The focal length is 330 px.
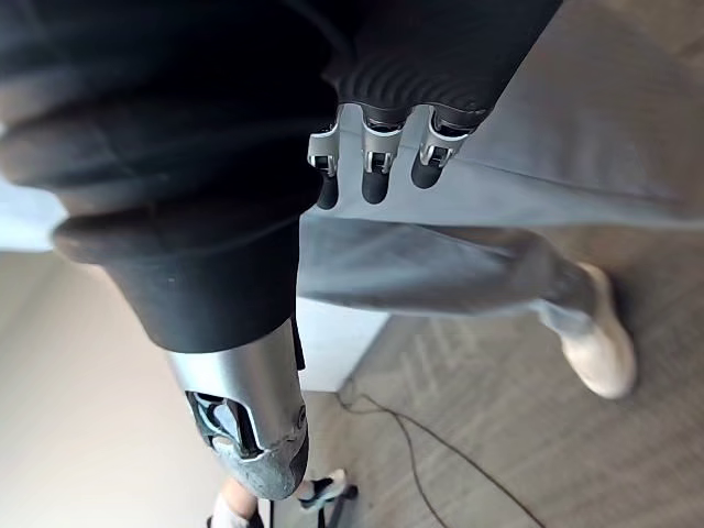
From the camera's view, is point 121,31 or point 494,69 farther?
point 494,69

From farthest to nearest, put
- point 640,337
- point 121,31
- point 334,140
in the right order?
point 640,337 → point 334,140 → point 121,31

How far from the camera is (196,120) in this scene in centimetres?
4.1

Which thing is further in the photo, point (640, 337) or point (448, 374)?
point (448, 374)

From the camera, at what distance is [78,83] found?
1.50 inches

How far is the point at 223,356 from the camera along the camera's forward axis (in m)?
0.068

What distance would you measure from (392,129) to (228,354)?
0.345ft

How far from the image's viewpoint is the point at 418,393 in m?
1.156

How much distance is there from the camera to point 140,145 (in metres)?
0.043

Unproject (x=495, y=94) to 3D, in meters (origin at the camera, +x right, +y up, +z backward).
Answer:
(0.036, 0.044, -0.079)

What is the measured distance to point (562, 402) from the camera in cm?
68.8

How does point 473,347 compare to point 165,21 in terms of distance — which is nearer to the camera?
point 165,21

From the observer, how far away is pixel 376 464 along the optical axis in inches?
52.56

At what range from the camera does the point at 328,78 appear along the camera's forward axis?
6.3 centimetres

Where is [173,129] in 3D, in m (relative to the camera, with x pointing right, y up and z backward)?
(-0.021, 0.019, -0.042)

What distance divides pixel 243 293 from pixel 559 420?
2.738 feet

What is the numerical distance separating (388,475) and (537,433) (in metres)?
0.697

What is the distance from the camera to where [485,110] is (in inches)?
3.58

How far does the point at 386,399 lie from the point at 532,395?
0.680 metres

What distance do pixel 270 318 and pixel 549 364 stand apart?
2.711 feet

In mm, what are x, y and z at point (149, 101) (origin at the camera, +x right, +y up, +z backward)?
(-24, 21, -40)

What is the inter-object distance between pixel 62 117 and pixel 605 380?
0.761 metres

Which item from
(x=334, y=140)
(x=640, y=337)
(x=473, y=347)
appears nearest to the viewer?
(x=334, y=140)
